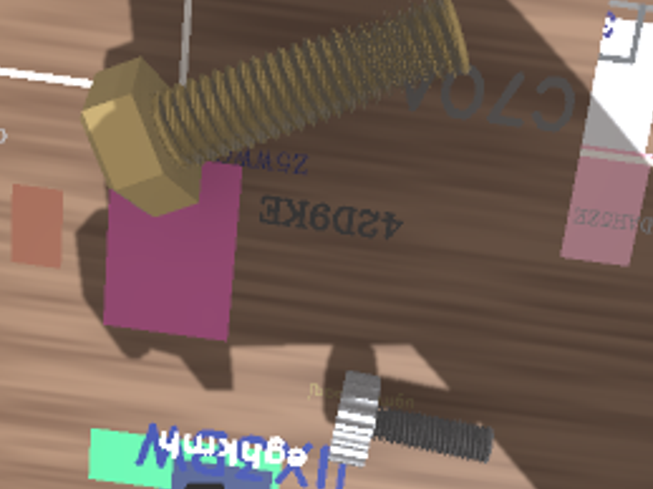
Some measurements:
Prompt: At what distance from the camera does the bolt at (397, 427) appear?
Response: 184 millimetres

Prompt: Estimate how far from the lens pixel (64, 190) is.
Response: 198 millimetres

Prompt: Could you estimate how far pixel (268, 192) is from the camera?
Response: 192 millimetres

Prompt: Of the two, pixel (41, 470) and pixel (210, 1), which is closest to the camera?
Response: pixel (210, 1)

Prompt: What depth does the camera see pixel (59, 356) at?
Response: 207 millimetres

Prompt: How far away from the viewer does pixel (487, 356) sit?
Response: 194 millimetres

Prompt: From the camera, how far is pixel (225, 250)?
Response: 196 millimetres

